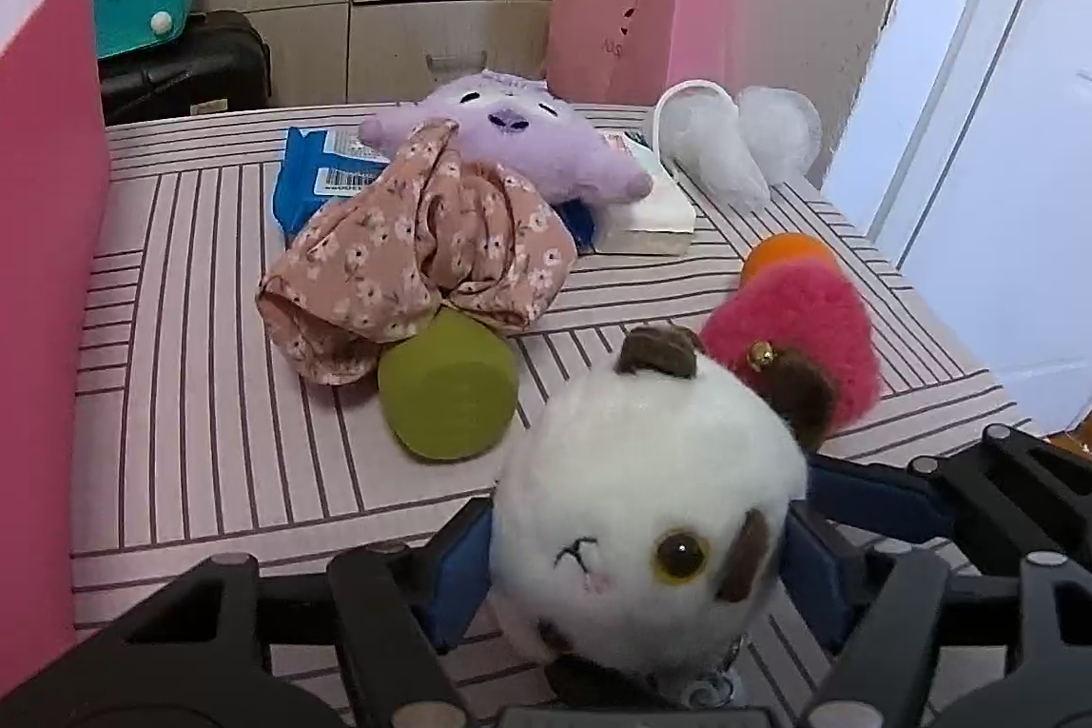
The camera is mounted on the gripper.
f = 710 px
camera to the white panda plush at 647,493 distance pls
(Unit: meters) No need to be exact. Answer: Somewhere near 0.13 m.
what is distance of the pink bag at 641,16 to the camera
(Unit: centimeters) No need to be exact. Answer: The camera is 72 cm from the pink bag at 641,16.
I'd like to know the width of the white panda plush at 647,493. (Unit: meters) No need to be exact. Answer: Maybe 0.06 m.
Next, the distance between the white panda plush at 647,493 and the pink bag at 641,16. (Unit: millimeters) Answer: They're about 708 mm apart.
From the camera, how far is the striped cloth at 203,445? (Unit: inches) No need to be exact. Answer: 7 in from the camera.
